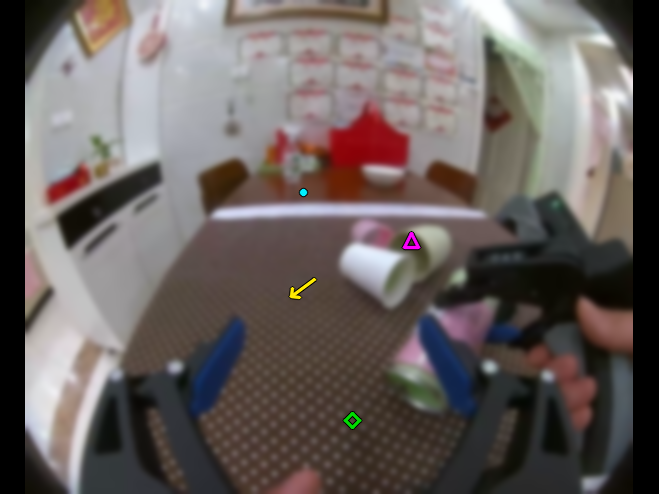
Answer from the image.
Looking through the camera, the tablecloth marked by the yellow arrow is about 314 mm away.
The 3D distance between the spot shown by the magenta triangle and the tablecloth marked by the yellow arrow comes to 196 mm.
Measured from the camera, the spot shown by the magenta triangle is 344 mm away.
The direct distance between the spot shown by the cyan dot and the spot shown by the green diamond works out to 662 mm.
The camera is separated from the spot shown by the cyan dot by 727 mm.
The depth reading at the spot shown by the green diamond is 172 mm.
